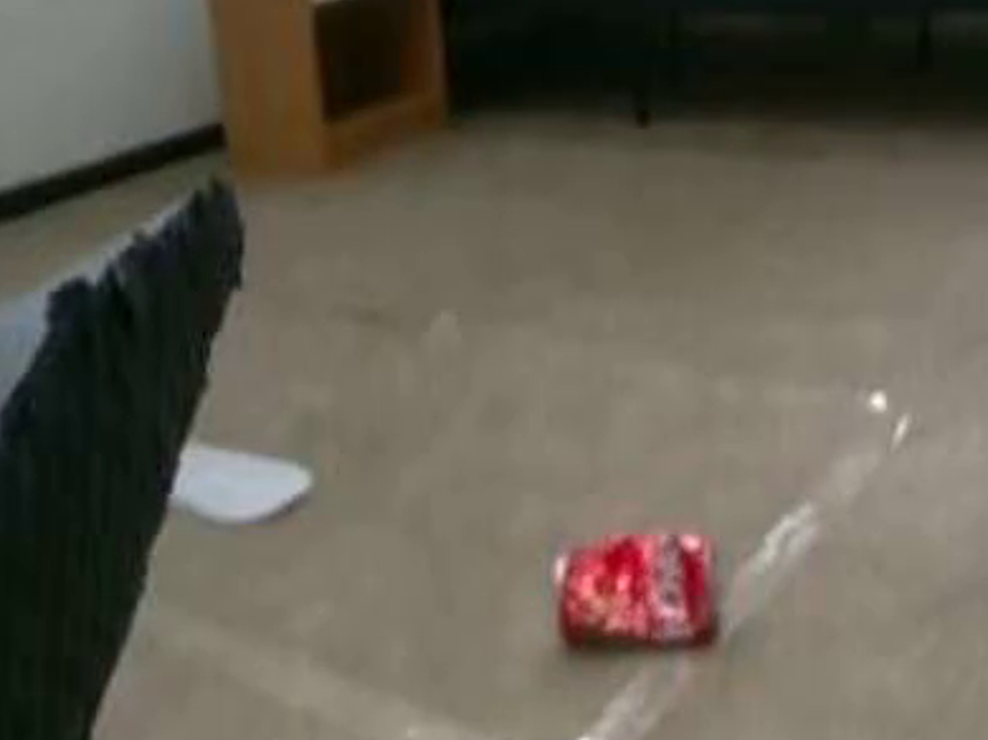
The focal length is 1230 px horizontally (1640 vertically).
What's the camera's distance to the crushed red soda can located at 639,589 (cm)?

101.6 centimeters.

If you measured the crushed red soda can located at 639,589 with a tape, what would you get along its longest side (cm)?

12.8 centimeters.

